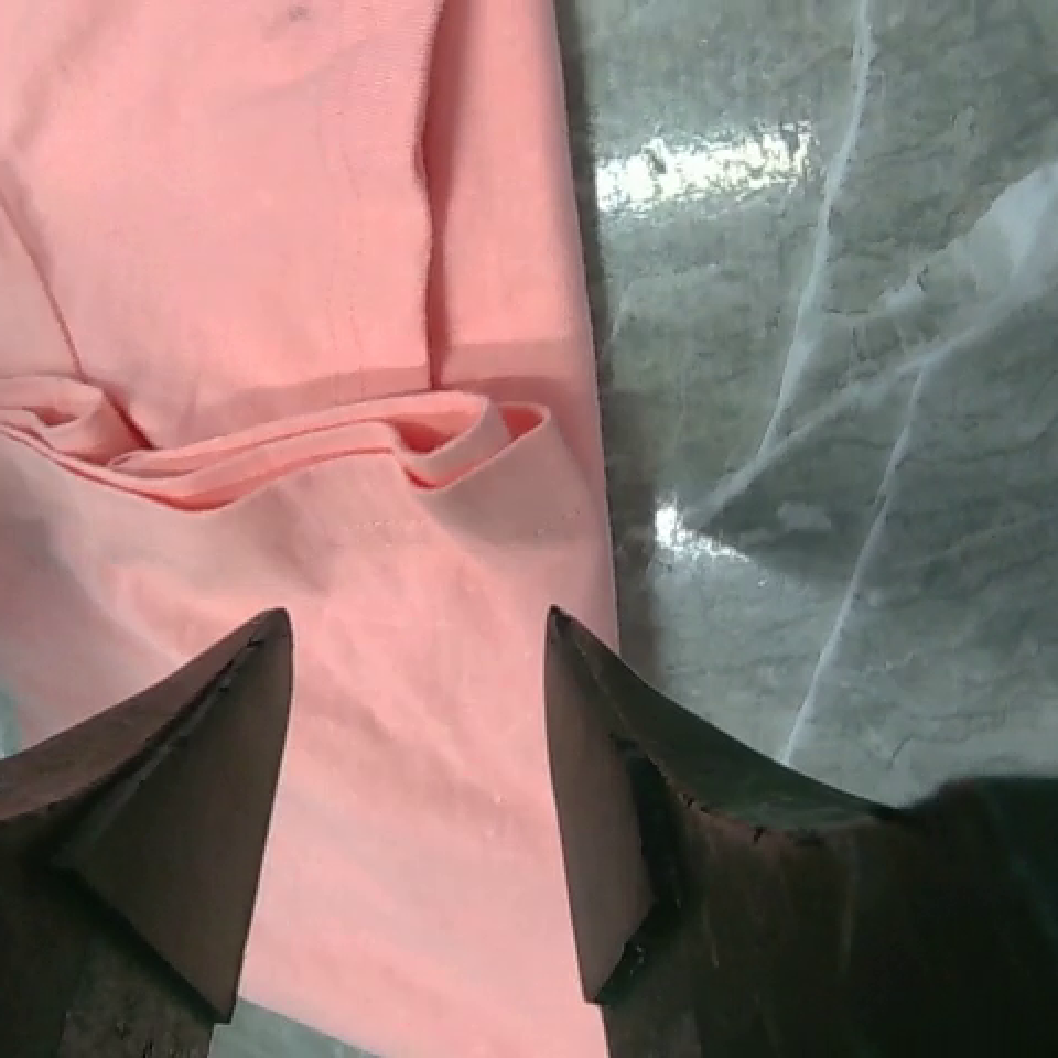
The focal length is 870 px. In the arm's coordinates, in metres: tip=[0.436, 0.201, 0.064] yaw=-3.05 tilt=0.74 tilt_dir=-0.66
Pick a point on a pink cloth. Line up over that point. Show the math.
Pink cloth: pixel (243, 252)
Spot straight below the gripper: (510, 564)
Offset right in the picture ≈ -0.076 m
Offset up in the picture ≈ 0.056 m
Picture right, in the arm's axes = (cos(yaw), sin(yaw)) = (cos(-3.05), sin(-3.05)) = (-0.996, -0.091)
Picture up, in the arm's axes = (-sin(yaw), cos(yaw)) = (0.091, -0.996)
Move = offset right × picture right + offset up × picture up = -0.076 × (-0.996, -0.091) + 0.056 × (0.091, -0.996) = (0.081, -0.049) m
Target = tip + move = (0.436, 0.201) + (0.081, -0.049) = (0.517, 0.152) m
Distance to move = √(0.081² + (-0.049)²) = 0.095 m
Already lined up (within 0.02 m)? 0.095 ≥ 0.02, so no
